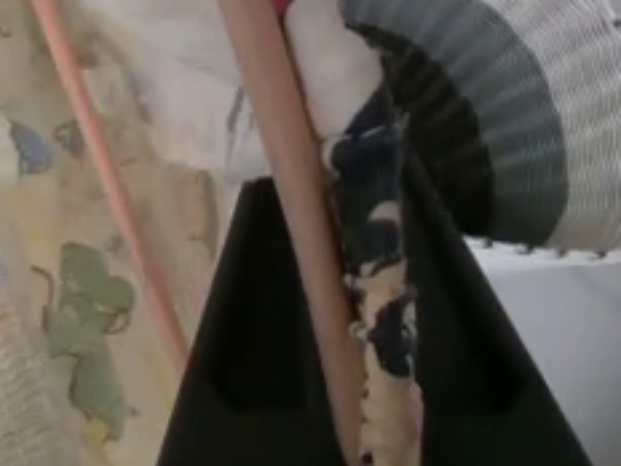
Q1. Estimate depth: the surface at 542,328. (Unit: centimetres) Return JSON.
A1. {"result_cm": 124.9}

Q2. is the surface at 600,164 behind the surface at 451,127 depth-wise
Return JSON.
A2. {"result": false}

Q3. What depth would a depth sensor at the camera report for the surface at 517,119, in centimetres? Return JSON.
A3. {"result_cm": 101.8}

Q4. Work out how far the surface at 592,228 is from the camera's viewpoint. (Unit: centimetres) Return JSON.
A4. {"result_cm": 88.9}

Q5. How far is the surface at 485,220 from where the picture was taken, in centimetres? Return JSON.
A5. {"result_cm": 109.4}

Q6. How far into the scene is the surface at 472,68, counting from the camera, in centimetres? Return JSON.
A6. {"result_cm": 104.6}

